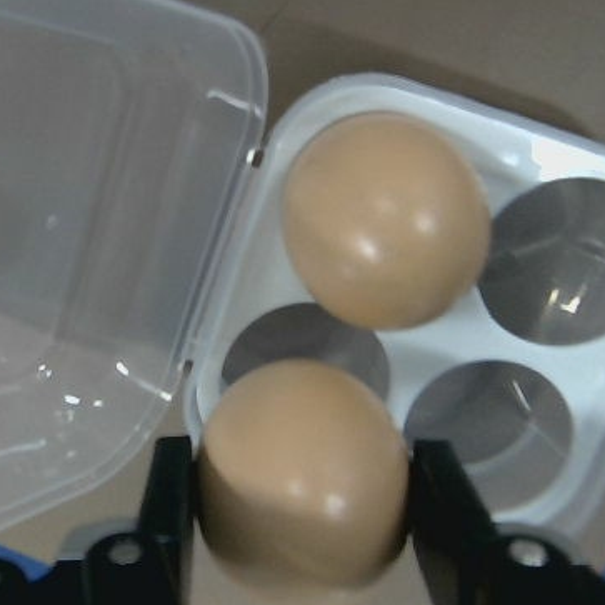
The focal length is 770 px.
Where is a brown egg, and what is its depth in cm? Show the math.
Location: (300, 490)
Endpoints: (302, 360), (302, 595)
Apparent span = 595 - 360 = 235 px
Real span ≈ 4.3 cm
Depth = focal length · real span / apparent span = 770 · 4.3 / 235 = 14.1 cm
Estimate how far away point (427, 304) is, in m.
0.155
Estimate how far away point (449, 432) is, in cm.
20.2
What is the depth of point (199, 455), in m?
0.150
